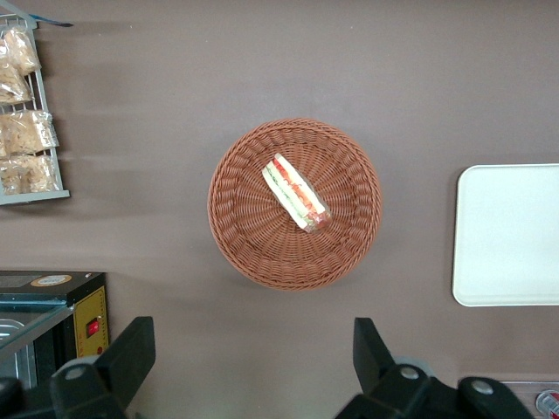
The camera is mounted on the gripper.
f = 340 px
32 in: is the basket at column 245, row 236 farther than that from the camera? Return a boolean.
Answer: false
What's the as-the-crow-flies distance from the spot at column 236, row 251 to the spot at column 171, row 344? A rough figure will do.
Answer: approx 10 in
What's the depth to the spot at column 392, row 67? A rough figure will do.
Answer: Roughly 23 in from the viewpoint.
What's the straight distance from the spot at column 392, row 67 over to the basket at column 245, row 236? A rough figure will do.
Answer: Looks like 16 in.
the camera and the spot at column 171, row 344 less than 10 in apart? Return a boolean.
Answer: false
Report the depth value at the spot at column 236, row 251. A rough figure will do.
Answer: It's roughly 24 in from the lens.
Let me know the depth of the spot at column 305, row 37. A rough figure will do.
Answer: Estimated at 23 in.
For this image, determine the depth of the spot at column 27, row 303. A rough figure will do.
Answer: Looks like 21 in.
